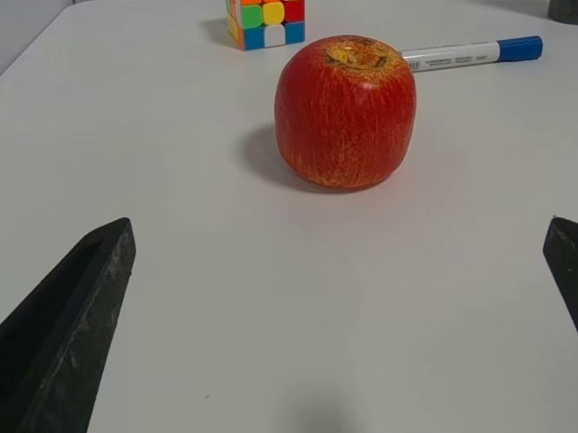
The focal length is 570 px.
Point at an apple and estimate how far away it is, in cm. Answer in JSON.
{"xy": [344, 112], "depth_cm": 29.2}
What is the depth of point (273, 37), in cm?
49.6
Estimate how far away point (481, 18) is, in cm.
55.3
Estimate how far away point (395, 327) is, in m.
0.260
